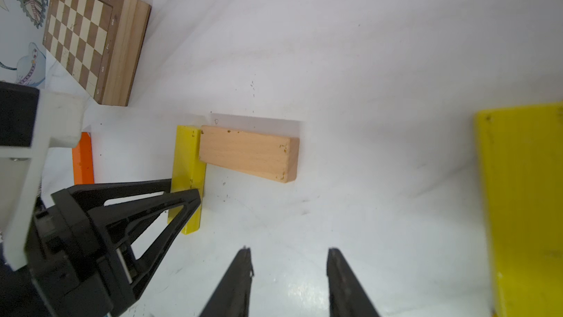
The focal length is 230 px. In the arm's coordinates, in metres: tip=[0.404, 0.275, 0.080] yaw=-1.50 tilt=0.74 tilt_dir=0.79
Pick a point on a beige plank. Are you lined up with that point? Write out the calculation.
Beige plank: pixel (260, 155)
Spot straight below the gripper: (340, 223)
Gap right in the image ≈ -0.052 m
Gap up in the image ≈ 0.040 m
Image right, in the arm's axes = (cos(yaw), sin(yaw)) = (cos(-1.50), sin(-1.50)) = (0.071, -0.997)
Image up, in the arm's axes = (-sin(yaw), cos(yaw)) = (0.997, 0.071)
Move = gap right * image right + gap up * image up = -0.052 * (0.071, -0.997) + 0.040 * (0.997, 0.071) = (0.036, 0.055) m
Goal = tip + move = (0.404, 0.275) + (0.036, 0.055) = (0.440, 0.330) m
Distance to move = sqrt(0.036^2 + 0.055^2) = 0.066 m
Lined up (within 0.02 m)? 0.066 >= 0.02, so no
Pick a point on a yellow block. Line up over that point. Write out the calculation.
Yellow block: pixel (546, 304)
Spot straight below the gripper: (340, 223)
Gap right in the image ≈ 0.089 m
Gap up in the image ≈ -0.012 m
Image right, in the arm's axes = (cos(yaw), sin(yaw)) = (cos(-1.50), sin(-1.50)) = (0.071, -0.997)
Image up, in the arm's axes = (-sin(yaw), cos(yaw)) = (0.997, 0.071)
Move = gap right * image right + gap up * image up = 0.089 * (0.071, -0.997) + (-0.012) * (0.997, 0.071) = (-0.006, -0.090) m
Goal = tip + move = (0.404, 0.275) + (-0.006, -0.090) = (0.398, 0.185) m
Distance to move = sqrt((-0.006)^2 + (-0.090)^2) = 0.090 m
Lined up already (within 0.02 m)? 0.090 >= 0.02, so no
